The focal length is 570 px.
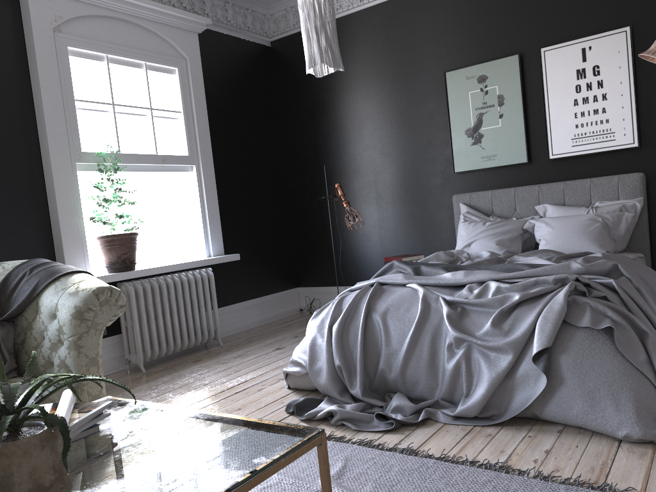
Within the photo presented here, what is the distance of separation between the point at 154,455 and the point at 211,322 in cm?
415

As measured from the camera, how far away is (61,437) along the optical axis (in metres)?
1.41

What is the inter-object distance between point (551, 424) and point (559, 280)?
0.79 meters

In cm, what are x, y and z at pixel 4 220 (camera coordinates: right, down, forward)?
(-257, -30, 451)

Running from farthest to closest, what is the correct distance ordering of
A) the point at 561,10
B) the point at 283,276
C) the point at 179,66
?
the point at 283,276 → the point at 179,66 → the point at 561,10

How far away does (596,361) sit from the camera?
111 inches

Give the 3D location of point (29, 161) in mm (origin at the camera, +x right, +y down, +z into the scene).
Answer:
(-2466, -790, 4696)

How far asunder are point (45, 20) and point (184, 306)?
2.80m

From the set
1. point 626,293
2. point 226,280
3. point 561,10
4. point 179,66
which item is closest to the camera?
point 626,293

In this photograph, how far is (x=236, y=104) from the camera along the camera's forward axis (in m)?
6.73

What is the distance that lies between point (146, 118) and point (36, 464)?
4.75m

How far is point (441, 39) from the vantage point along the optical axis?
237 inches

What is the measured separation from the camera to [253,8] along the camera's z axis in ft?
22.8

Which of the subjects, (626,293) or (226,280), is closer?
(626,293)

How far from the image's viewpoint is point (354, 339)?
365 cm

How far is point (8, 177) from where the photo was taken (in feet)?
14.9

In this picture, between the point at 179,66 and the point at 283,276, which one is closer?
the point at 179,66

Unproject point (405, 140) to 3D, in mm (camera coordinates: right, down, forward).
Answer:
(869, -1314, 6391)

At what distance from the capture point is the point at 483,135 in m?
5.83

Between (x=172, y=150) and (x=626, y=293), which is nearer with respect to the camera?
(x=626, y=293)

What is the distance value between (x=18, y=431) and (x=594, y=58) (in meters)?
5.43

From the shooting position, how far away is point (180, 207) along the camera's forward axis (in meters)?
6.37

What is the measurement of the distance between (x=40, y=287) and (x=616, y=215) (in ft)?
14.5
